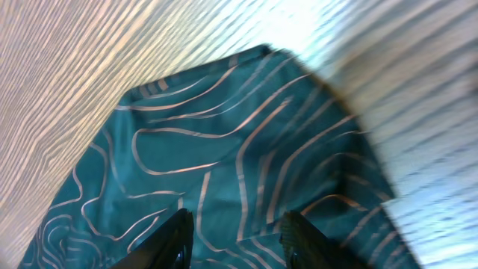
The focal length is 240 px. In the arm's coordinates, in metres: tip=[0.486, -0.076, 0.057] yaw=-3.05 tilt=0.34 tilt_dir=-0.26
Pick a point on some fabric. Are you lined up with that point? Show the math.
Fabric: pixel (229, 141)
Where the gripper would land: (267, 163)
Error right in the picture ≈ -0.025 m
Error up in the picture ≈ 0.010 m
Picture right, in the arm's axes = (cos(yaw), sin(yaw)) = (cos(-3.05), sin(-3.05)) = (-0.996, -0.091)
Picture up, in the arm's axes = (-sin(yaw), cos(yaw)) = (0.091, -0.996)
Move = error right × picture right + error up × picture up = -0.025 × (-0.996, -0.091) + 0.010 × (0.091, -0.996) = (0.026, -0.008) m
Target = tip + move = (0.486, -0.076) + (0.026, -0.008) = (0.512, -0.084) m
Distance to move = √(0.026² + (-0.008)²) = 0.027 m
Lined up (within 0.02 m)? 0.027 ≥ 0.02, so no
